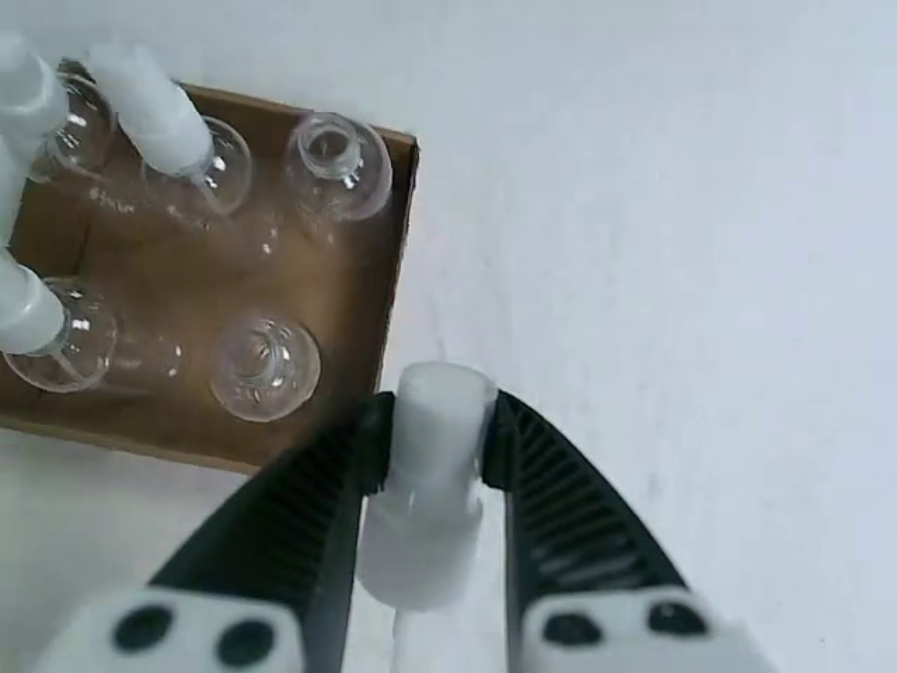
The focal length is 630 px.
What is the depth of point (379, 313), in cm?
31.5
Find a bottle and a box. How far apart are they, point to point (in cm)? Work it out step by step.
Bottle: at (66, 342), depth ≈ 21.0 cm
Box: at (166, 274), depth ≈ 31.2 cm
Difference across the image ≈ 3.6 cm
Depth difference = 31.2 - 21.0 = 10.2 cm
Total distance = √(difference across the image² + depth difference²) = √(3.6² + 10.2²) = 10.8 cm
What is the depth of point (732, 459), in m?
0.324
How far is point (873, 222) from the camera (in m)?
0.344
